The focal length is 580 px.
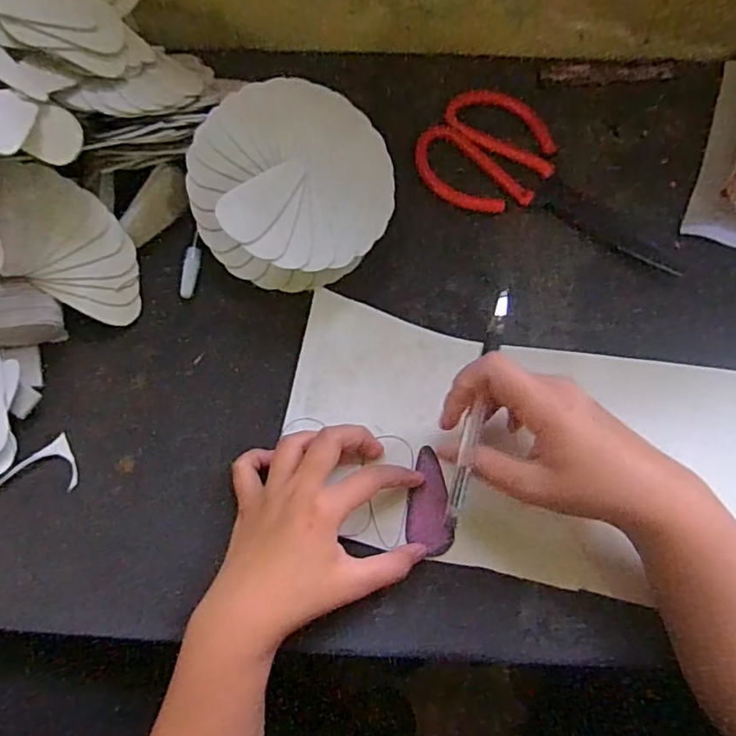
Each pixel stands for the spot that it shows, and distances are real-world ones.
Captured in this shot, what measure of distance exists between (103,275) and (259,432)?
152mm

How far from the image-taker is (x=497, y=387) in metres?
0.31

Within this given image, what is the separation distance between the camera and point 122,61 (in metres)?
0.38

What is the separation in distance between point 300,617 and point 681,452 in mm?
270

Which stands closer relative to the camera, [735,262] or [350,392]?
[350,392]

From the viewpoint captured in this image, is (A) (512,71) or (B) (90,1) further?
(A) (512,71)

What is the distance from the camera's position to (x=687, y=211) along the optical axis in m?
0.44

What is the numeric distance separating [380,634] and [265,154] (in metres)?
0.32

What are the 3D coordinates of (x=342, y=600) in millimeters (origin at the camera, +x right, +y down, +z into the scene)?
(-15, 130, 307)

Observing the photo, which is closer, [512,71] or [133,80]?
[133,80]

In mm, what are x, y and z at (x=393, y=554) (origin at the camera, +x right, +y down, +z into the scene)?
(15, 113, 335)

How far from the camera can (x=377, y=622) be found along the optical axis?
0.34 meters

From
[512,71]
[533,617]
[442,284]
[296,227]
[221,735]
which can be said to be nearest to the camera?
[221,735]

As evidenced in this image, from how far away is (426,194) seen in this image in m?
0.45

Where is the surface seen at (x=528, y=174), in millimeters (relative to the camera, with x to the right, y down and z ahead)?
(118, -140, 446)

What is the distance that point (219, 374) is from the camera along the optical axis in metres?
0.40

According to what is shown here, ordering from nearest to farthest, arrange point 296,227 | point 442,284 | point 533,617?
1. point 533,617
2. point 296,227
3. point 442,284

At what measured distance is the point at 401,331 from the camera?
40.1cm

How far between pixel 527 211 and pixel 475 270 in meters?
0.06

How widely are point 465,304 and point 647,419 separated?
5.69 inches

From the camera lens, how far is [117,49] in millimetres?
382

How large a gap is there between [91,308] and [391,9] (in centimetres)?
31.1

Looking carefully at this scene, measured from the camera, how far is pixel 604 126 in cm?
46.7
